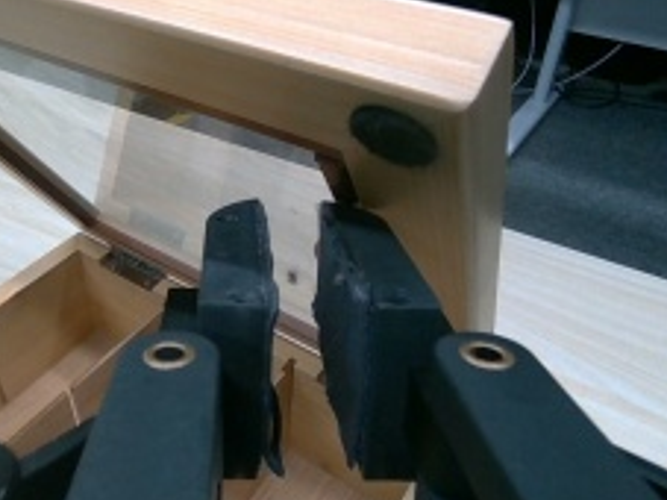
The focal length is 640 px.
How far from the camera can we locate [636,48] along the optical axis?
2.083 meters

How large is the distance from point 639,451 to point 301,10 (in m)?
0.351

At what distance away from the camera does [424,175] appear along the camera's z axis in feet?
0.281

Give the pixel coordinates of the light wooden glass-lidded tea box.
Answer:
[201,51]

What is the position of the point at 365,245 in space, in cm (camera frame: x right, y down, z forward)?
(0.4, -0.1, 9.0)

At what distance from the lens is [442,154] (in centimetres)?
7.9

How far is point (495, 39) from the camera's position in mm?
74

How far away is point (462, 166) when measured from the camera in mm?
80

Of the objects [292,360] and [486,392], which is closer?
[486,392]

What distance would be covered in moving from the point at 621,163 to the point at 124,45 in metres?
1.898

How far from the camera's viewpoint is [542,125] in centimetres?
194.6

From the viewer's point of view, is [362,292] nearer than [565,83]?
Yes

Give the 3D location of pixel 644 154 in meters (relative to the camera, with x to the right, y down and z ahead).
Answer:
(0.827, -0.262, 1.852)

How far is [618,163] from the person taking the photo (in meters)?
1.808

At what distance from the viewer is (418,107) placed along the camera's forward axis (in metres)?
0.073

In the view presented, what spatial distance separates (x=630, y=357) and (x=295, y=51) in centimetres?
39.2

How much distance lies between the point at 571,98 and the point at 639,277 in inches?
69.71

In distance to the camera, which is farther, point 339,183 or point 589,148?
point 589,148
